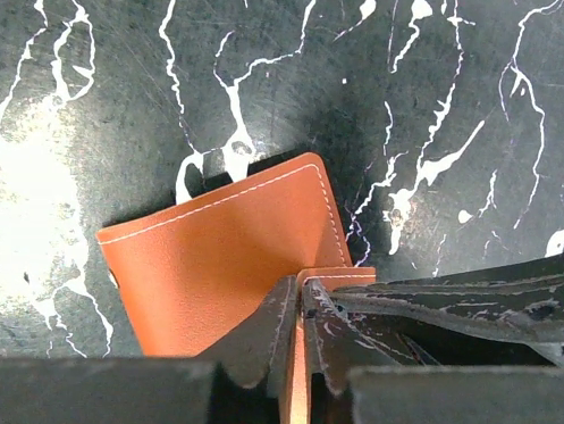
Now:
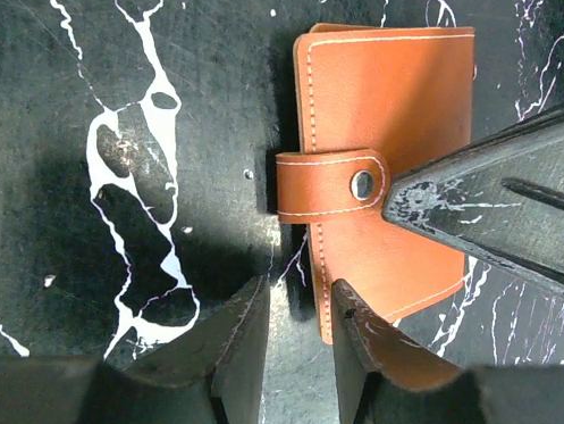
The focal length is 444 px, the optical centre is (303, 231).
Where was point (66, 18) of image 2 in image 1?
[176, 83]
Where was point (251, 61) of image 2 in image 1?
[320, 120]
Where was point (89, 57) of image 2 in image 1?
[188, 112]
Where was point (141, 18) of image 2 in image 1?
[232, 84]
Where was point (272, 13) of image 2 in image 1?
[344, 81]
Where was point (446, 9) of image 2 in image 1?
[523, 80]
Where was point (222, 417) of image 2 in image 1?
on the gripper
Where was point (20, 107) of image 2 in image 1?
[134, 146]
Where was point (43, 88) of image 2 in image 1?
[152, 133]
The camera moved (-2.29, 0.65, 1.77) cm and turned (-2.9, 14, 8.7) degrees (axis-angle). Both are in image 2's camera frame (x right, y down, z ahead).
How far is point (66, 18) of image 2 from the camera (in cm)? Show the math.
Match in image 1: (176, 83)
Lens distortion: small
Without the rotation = (176, 83) rotated by (2.9, -14, -8.7) degrees = (17, 71)
Parallax in y = 71 - 18 = 53 px
Pixels from centre = 71 - 231 = -160 px
Depth = (focal length · move down - pixels from centre · move ahead) / parallax = (444 · 0.65 - (-160) · 1.77) / 53 = (288.6 - (-283.2)) / 53 = 571.8 / 53 = 10.8 cm
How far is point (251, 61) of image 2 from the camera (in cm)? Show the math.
Match in image 1: (320, 120)
Lens distortion: small
Without the rotation = (320, 120) rotated by (2.9, -14, -8.7) degrees = (190, 100)
Parallax in x = 190 - 251 = -61 px
Pixels from centre = 190 - 303 = -113 px
Depth = (focal length · move right - pixels from centre · move ahead) / parallax = (444 · (-2.29) - (-113) · 1.77) / (-61) = (-1016.76 - (-200.01)) / (-61) = -816.75 / (-61) = 13.4 cm
